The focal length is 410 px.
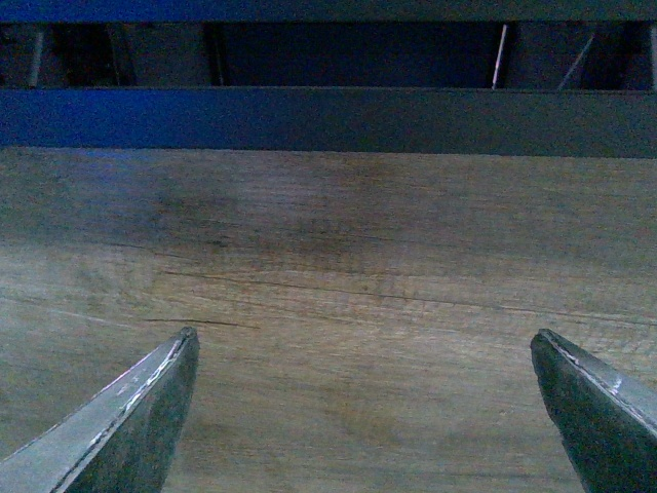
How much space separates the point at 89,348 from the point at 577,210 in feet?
1.040

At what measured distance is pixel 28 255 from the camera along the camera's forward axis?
0.828 feet

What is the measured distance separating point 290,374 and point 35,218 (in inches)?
7.28

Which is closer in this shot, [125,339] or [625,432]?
[625,432]

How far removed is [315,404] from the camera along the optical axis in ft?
0.954

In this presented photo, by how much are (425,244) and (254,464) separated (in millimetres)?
232

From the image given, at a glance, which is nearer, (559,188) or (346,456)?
(559,188)

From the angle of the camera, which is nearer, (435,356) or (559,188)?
(559,188)

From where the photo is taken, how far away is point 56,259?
252 millimetres

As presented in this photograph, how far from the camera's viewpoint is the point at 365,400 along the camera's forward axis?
0.285 metres

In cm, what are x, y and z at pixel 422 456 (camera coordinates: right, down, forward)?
(7.1, 15.5, 30.7)

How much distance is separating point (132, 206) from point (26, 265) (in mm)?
89

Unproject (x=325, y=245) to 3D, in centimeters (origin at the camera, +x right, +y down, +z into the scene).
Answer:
(-0.2, -0.3, 23.4)

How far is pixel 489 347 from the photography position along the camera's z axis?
0.255 metres

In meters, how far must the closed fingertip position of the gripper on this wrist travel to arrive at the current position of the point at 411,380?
0.190

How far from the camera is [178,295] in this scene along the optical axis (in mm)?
257

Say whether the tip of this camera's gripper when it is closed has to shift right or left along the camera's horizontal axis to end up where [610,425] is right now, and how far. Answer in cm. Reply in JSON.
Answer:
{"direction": "right", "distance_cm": 4.5}

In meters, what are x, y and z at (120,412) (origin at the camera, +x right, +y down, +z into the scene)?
(-0.036, 0.027, 0.069)

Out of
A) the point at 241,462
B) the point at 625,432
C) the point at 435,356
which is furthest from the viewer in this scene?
the point at 241,462

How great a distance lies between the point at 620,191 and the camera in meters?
0.207

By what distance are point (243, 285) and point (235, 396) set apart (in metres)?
0.096

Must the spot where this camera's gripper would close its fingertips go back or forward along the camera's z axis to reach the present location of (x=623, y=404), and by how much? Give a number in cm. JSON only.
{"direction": "back", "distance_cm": 2.8}

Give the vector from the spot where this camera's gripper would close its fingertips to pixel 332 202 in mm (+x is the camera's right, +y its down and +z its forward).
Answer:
(-6, -49, 122)

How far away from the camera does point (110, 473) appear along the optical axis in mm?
66

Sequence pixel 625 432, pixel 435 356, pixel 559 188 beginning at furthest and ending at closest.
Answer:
1. pixel 435 356
2. pixel 559 188
3. pixel 625 432

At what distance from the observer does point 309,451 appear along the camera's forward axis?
31.6 cm

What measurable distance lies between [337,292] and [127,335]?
14.6 cm
